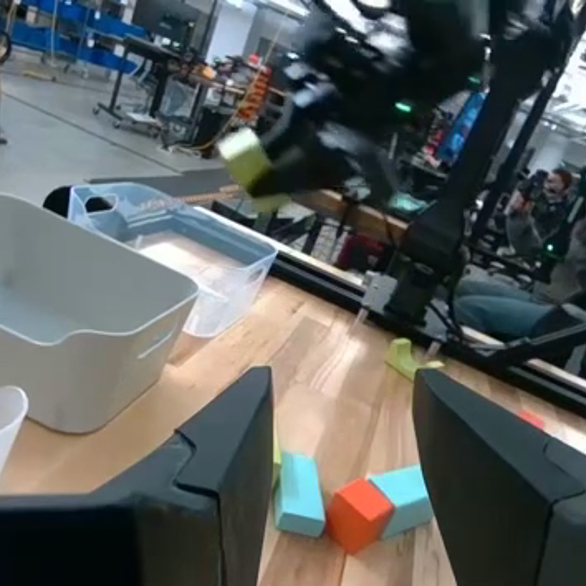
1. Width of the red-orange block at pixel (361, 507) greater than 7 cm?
No
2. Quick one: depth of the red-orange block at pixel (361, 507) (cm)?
Estimated at 33.7 cm.
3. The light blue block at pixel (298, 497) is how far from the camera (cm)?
Depth: 34.6 cm.
